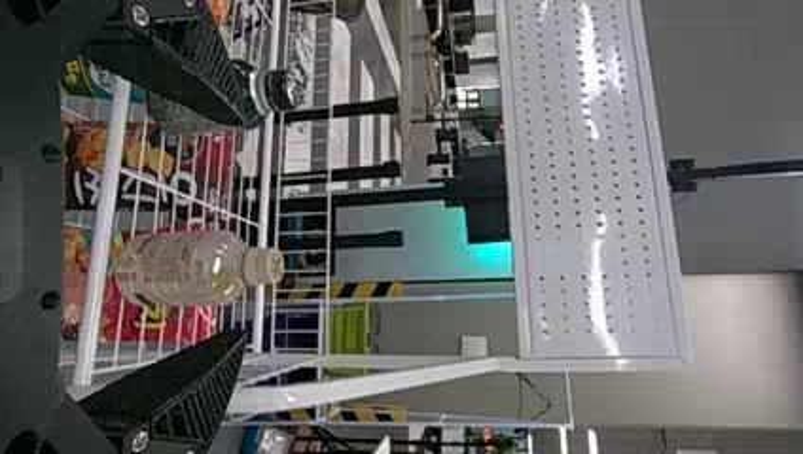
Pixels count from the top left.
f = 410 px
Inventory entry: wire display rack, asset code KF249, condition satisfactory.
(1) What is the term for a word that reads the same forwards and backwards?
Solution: A palindrome
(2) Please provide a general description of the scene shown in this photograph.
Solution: The image is turned on its side and shows a white wire rack holding packaged goods, with black gripper fingers visible at the left edge. A white perforated panel occupies much of the area to the right of the rack. The background appears to be an indoor workspace with grey walls and assorted equipment.
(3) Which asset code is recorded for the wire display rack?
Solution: KF249
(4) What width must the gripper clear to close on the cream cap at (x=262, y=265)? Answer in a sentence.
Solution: It measures about 3.4 cm.
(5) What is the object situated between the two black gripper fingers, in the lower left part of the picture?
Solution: It is a clear plastic bottle with a pale cap.
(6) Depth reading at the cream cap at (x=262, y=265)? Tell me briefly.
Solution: Roughly 32.9 cm.
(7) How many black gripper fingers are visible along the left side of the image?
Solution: There are two black gripper fingers.
